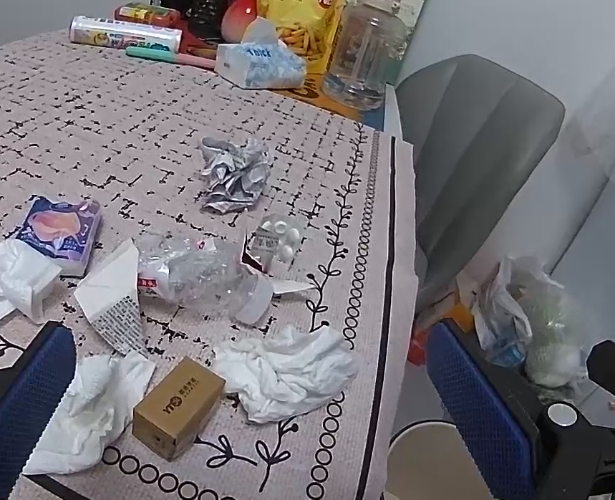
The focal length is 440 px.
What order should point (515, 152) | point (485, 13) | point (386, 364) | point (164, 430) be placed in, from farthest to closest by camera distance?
point (485, 13) > point (515, 152) > point (386, 364) > point (164, 430)

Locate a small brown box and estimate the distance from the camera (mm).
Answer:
(179, 409), 200 mm

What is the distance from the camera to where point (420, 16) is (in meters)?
0.999

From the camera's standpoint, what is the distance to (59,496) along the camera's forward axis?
6.54 inches

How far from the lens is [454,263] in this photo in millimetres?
887

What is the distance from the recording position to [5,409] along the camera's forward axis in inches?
2.67

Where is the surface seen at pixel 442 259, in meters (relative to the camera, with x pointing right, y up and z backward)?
(0.292, -0.025, -0.920)

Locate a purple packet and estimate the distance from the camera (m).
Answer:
(59,228), 0.274 m

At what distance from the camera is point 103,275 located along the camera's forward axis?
23.3 centimetres

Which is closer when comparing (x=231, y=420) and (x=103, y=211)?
(x=231, y=420)

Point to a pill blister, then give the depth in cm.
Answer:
(278,237), 33.8 cm

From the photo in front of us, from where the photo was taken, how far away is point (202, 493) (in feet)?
0.655

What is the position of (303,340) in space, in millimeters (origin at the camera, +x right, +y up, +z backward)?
(-1, -50, -242)

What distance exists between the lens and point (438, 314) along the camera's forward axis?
1.268 meters

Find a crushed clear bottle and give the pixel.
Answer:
(195, 276)

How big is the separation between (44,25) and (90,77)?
0.995 m

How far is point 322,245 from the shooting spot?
404 millimetres

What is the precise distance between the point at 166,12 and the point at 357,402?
74.9 cm

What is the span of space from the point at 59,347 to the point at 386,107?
33.21 inches

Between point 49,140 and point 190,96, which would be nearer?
point 49,140

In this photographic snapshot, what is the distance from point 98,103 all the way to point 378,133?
17.10 inches
